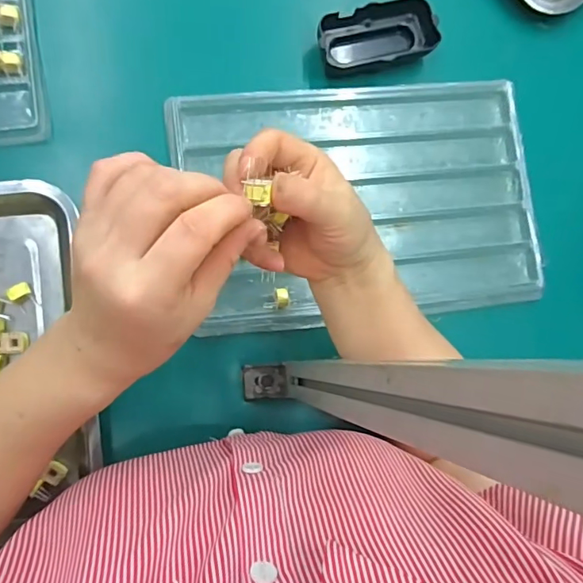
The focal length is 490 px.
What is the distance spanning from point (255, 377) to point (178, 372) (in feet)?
0.217

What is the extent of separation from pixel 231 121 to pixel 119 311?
292 millimetres

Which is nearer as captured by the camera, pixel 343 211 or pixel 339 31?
pixel 343 211

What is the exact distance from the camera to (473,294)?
0.462 metres

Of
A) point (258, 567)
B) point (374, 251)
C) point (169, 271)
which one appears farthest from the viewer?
point (374, 251)

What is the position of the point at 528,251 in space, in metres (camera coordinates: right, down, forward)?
(0.217, -0.036, 0.470)

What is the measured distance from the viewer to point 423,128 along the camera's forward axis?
489 millimetres

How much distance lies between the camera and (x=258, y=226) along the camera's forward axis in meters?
0.239

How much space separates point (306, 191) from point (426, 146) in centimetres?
28.1

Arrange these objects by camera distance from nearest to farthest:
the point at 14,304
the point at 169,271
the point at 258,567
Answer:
the point at 169,271, the point at 258,567, the point at 14,304

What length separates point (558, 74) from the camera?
0.540 metres

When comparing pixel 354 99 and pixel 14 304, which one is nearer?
pixel 14 304

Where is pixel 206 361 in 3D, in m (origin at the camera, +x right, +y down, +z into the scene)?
(-0.074, 0.061, 0.414)

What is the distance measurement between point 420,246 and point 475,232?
0.181ft

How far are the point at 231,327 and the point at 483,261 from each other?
24.6cm

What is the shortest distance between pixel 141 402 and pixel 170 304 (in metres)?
0.217

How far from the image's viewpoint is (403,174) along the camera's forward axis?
0.475m

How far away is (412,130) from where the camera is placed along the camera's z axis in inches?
19.22

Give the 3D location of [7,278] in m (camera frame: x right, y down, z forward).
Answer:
(-0.233, -0.010, 0.384)

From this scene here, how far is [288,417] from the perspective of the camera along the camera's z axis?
1.348 ft

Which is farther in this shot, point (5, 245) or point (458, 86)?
point (458, 86)

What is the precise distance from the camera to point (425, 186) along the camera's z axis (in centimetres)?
47.5

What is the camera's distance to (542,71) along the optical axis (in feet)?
1.771
